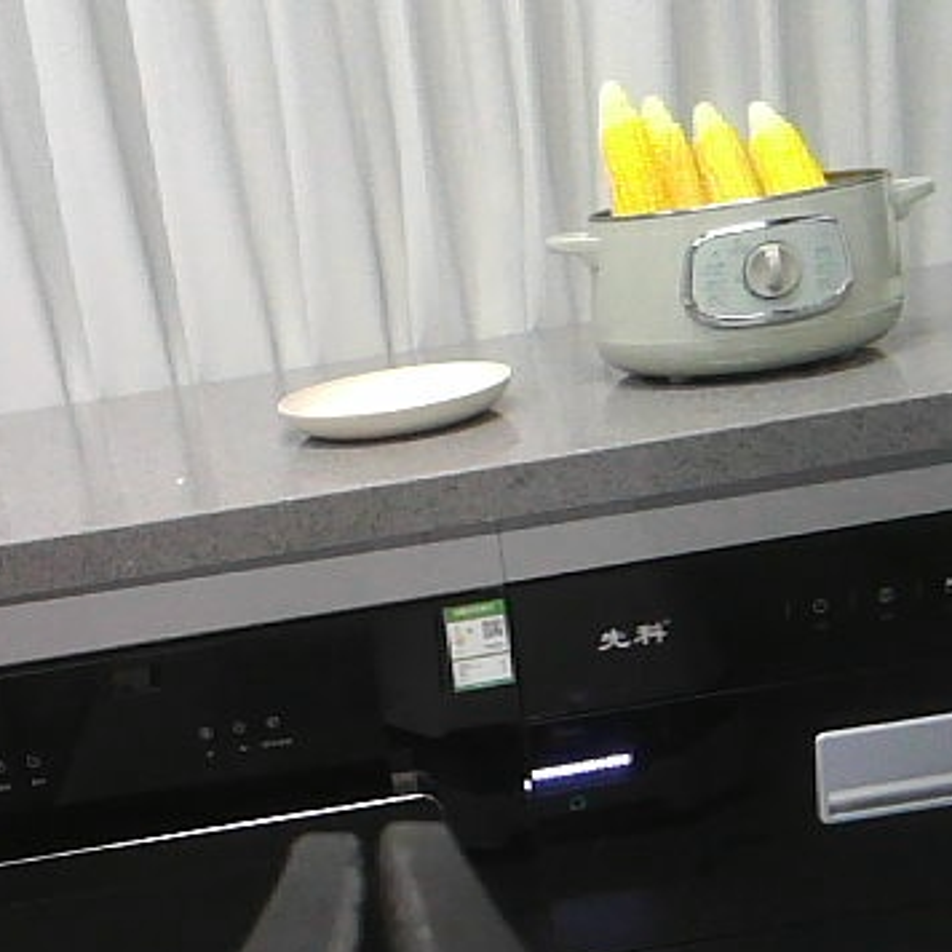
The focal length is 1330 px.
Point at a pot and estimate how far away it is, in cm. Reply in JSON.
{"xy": [766, 282], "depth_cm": 98.5}
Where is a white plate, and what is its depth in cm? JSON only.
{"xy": [405, 413], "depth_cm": 102.3}
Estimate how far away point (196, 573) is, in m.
0.934
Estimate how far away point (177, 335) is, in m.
1.530
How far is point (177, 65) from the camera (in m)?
1.426
